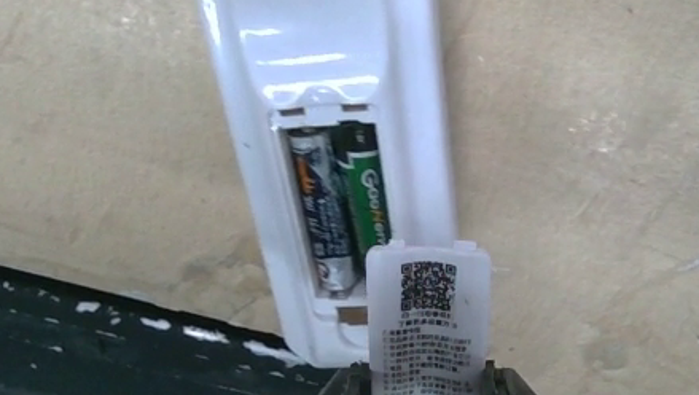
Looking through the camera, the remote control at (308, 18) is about 6 inches away.
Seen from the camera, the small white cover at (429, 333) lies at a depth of 5 inches.
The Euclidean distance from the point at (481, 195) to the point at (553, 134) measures 1 inch.
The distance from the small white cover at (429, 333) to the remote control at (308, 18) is 3 inches.
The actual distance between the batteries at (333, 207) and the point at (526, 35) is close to 2 inches.
